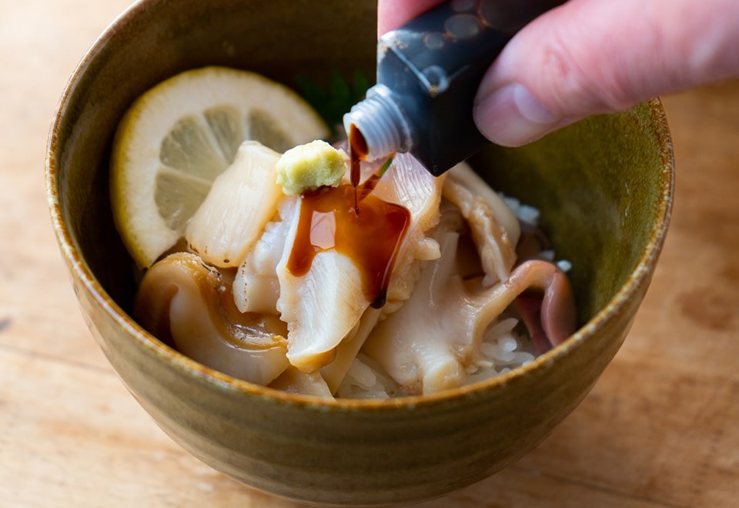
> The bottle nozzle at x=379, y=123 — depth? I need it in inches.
9.3 inches
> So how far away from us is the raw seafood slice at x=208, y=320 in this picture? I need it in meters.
0.258 meters
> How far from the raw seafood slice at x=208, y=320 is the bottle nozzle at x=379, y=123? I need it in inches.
2.2 inches
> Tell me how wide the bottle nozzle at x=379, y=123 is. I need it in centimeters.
1.3 centimeters
